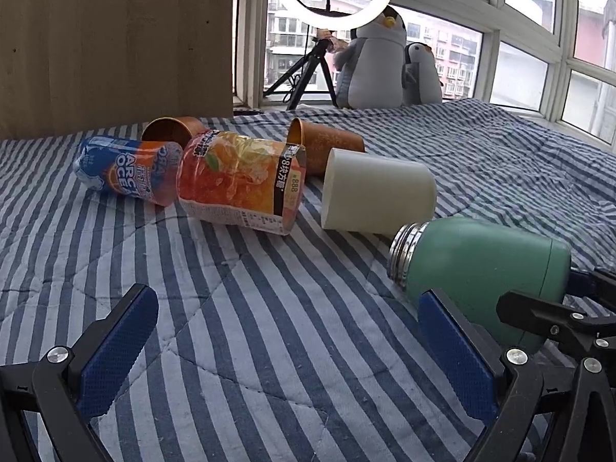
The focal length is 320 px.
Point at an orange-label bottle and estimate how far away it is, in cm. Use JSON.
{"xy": [241, 185], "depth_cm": 24.1}
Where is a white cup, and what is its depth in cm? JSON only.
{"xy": [377, 198], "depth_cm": 25.2}
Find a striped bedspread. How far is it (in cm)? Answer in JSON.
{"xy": [236, 332], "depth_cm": 18.2}
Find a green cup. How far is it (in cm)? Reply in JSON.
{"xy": [477, 280], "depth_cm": 14.3}
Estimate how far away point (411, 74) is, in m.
0.78
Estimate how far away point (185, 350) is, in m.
0.17
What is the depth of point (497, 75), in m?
1.05
